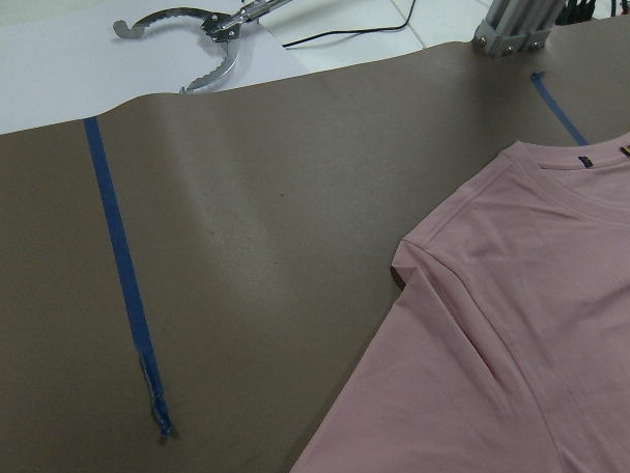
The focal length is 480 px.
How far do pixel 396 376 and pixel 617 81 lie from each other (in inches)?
15.36

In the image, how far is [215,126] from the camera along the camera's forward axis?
0.39 metres

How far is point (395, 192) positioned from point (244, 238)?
0.12 meters

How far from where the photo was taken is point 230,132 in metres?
0.39

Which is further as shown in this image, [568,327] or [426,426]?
[568,327]

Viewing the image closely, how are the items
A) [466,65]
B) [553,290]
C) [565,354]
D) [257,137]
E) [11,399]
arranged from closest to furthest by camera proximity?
[11,399]
[565,354]
[553,290]
[257,137]
[466,65]

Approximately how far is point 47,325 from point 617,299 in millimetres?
393

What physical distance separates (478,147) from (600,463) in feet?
0.82

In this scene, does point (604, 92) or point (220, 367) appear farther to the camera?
point (604, 92)

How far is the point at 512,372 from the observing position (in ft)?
1.04

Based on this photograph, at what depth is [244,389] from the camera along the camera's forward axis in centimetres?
29.3

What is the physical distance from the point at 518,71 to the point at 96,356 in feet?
1.45

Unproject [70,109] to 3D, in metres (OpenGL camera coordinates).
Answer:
(-0.259, 0.135, -0.511)

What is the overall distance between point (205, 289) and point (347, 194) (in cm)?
13.1

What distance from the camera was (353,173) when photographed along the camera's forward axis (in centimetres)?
38.6

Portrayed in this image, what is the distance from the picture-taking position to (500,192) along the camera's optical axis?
39.2cm

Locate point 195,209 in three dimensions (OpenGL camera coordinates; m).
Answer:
(-0.087, 0.020, -0.353)

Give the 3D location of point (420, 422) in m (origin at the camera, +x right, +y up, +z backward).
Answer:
(0.064, -0.114, -0.294)

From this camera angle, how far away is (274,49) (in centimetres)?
59.0

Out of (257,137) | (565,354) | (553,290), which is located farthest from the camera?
(257,137)

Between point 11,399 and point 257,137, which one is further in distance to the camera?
point 257,137

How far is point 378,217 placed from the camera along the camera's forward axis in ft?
1.21

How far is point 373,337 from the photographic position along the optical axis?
32.0 cm
